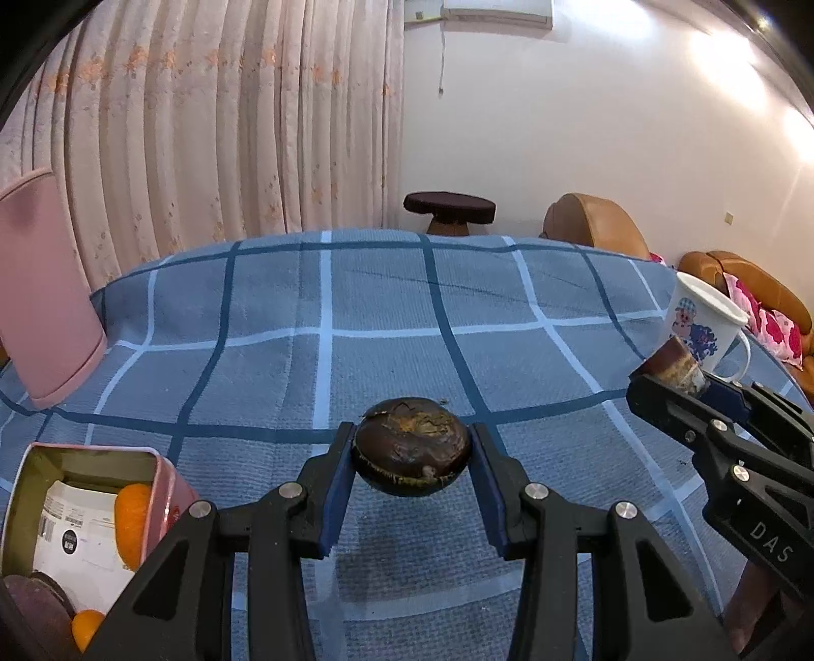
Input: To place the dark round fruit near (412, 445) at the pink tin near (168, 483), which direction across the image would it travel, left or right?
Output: left
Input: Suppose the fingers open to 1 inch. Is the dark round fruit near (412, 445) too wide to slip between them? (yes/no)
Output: yes
